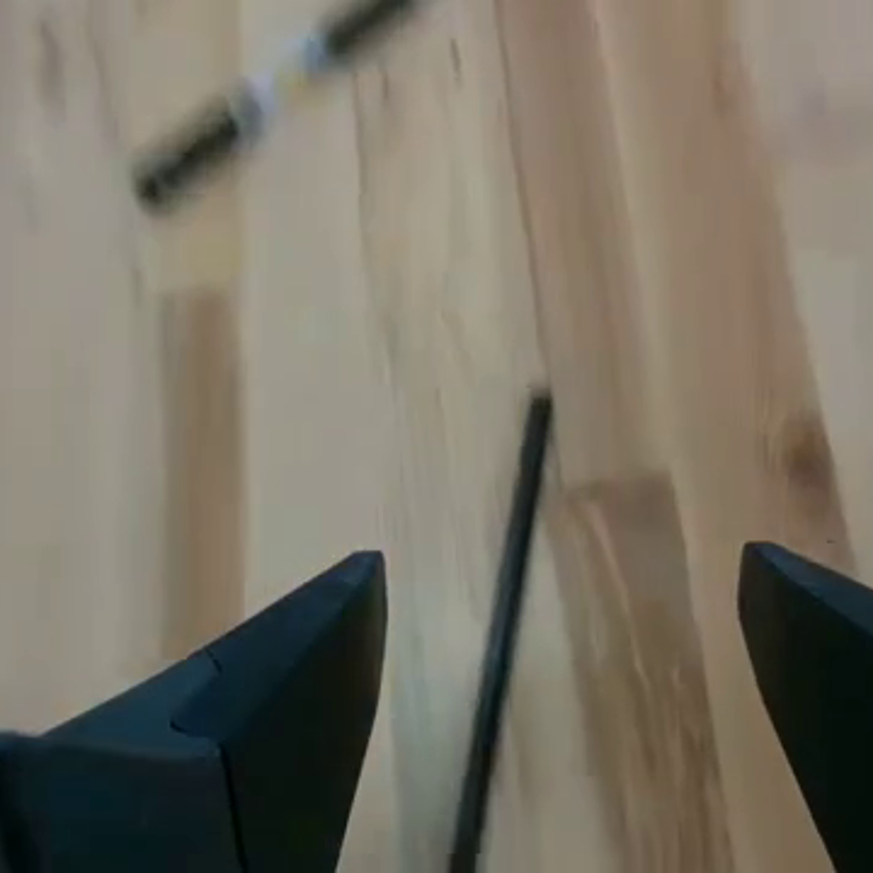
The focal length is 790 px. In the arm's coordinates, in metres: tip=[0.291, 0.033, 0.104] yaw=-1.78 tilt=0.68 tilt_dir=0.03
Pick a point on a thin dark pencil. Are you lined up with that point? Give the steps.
Thin dark pencil: at (503, 617)
Where the gripper would land if lowered straight down: (602, 637)
Error right in the image ~ -0.027 m
Error up in the image ~ 0.007 m
Image right, in the arm's axes = (cos(yaw), sin(yaw)) = (cos(-1.78), sin(-1.78)) = (-0.208, -0.978)
Image up, in the arm's axes = (-sin(yaw), cos(yaw)) = (0.978, -0.208)
Move = error right * image right + error up * image up = -0.027 * (-0.208, -0.978) + 0.007 * (0.978, -0.208) = (0.012, 0.025) m
Target = tip + move = (0.291, 0.033) + (0.012, 0.025) = (0.303, 0.058) m
Length of the move = sqrt(0.012**2 + 0.025**2) = 0.028 m
Lined up (within 0.02 m)? 0.028 >= 0.02, so no
